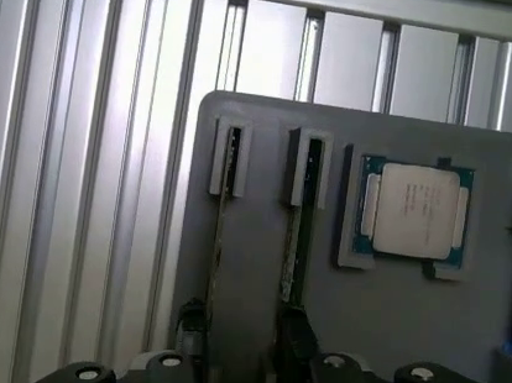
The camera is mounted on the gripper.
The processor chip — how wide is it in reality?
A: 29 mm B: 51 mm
B
